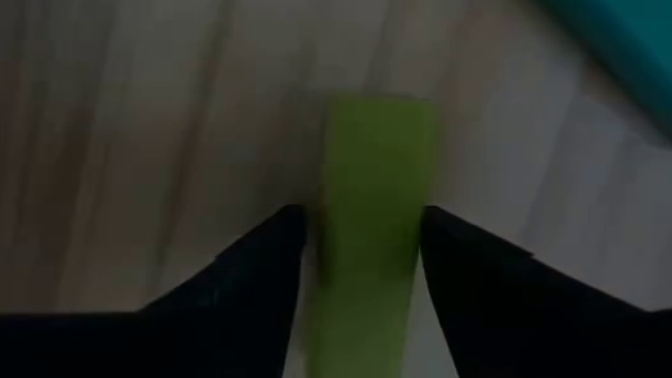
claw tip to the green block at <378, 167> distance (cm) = 2.2
